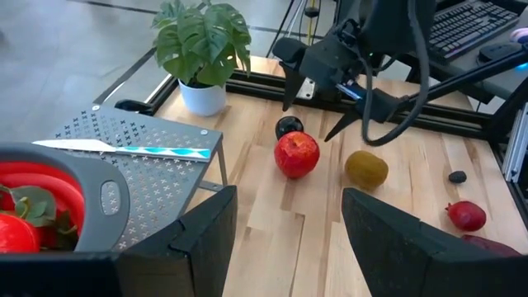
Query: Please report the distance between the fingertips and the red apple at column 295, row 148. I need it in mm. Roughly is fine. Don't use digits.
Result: Three hundred forty-two millimetres
